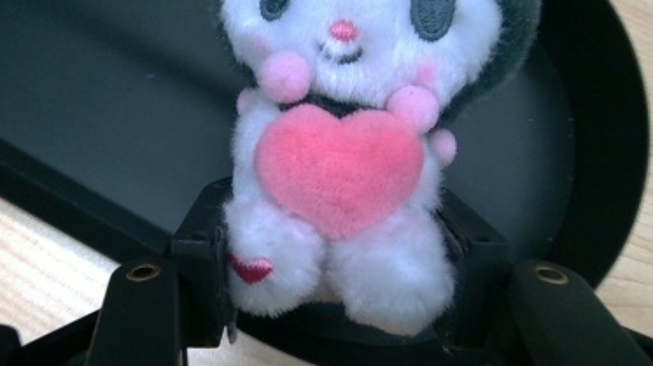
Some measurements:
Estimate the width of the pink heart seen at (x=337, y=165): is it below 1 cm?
no
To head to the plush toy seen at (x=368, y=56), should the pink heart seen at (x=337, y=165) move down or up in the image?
up
